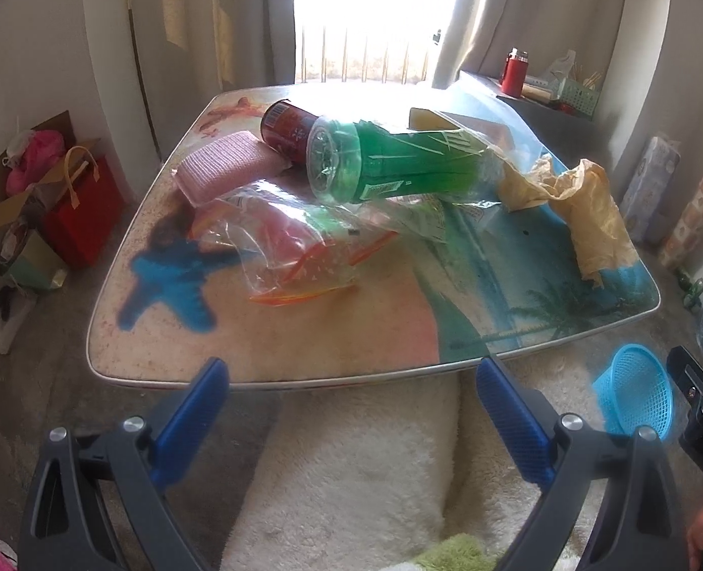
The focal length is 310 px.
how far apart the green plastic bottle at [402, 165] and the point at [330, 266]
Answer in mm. Approx. 93 mm.
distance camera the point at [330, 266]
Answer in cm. Approx. 19.9 cm.
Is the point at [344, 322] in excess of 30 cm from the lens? No.
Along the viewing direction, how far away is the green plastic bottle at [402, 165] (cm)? Approx. 21.4 cm.
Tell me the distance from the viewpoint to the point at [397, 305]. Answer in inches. Approx. 8.6 in.
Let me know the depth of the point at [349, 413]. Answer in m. Approx. 0.183 m.
